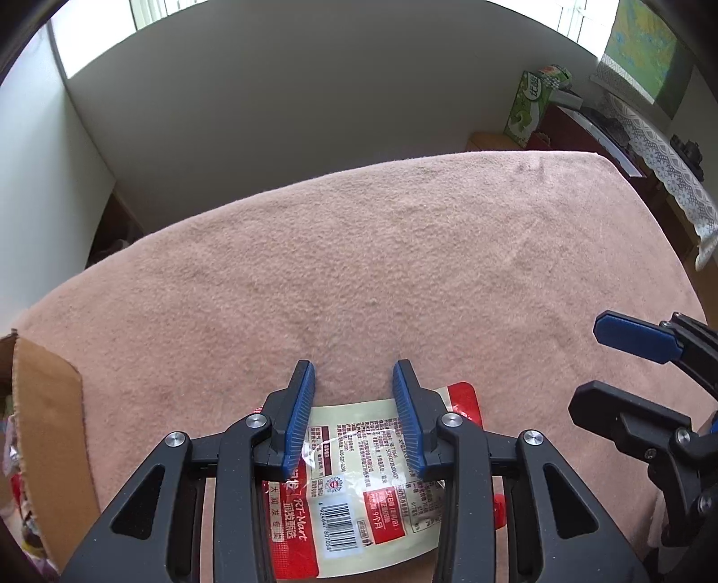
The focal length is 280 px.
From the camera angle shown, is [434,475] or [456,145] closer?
[434,475]

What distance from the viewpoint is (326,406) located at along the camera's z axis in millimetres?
116

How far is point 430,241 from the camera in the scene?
158 millimetres

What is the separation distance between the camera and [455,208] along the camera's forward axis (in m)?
0.171

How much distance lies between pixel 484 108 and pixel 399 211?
0.737 meters

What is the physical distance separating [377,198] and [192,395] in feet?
0.530

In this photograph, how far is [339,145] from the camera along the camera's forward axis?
2.012ft

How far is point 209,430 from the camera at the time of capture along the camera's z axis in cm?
11.0

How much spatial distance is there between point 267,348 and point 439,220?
0.127 metres

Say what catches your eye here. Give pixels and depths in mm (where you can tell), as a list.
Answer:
- cardboard box (50,444)
- pink blanket-covered counter (404,278): 146 mm

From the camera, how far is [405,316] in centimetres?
13.7

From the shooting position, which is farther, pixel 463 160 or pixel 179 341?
pixel 463 160

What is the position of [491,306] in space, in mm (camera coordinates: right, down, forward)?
(75, 5, 139)

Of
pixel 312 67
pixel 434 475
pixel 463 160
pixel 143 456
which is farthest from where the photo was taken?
pixel 312 67

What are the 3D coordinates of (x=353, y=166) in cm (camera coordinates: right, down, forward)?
(0.0, -35.4, 68.6)

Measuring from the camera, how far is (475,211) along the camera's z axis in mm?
170

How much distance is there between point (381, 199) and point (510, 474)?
0.166 meters

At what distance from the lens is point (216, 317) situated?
0.136m
